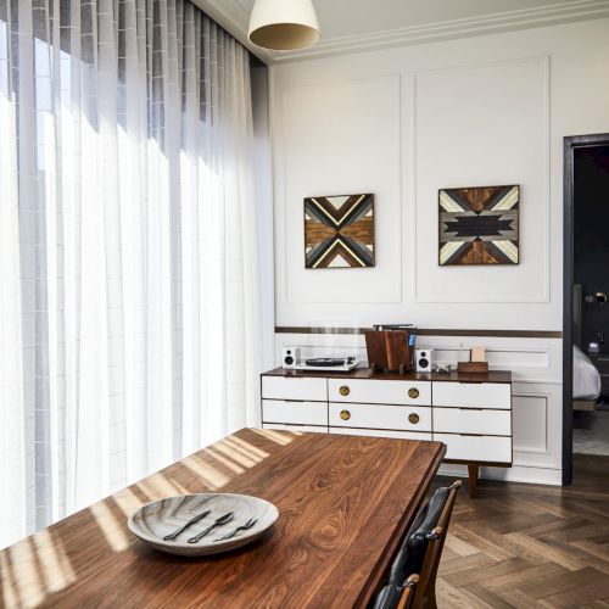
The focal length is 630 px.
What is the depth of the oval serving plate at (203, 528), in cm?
128.8
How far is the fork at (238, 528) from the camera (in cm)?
124.4
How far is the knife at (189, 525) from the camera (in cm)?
126.6
